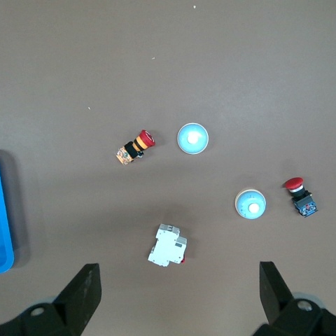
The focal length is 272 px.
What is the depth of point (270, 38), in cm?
53.8
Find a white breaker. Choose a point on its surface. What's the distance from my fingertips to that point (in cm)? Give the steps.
Where the fingertips would meet: pixel (179, 267), depth ≈ 16.4 cm
White breaker: pixel (166, 246), depth ≈ 55.8 cm
Forward = object depth - fingertip depth = 55.8 - 16.4 = 39.4 cm
Right of the fingertips ≈ -5.2 cm
Down from the fingertips ≈ 10.0 cm
Total distance = sqrt(forward^2 + right^2 + down^2) = sqrt(39.4^2 + (-5.2)^2 + 10.0^2) = 41.0 cm
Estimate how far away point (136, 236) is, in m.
0.592
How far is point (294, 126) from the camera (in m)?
0.560
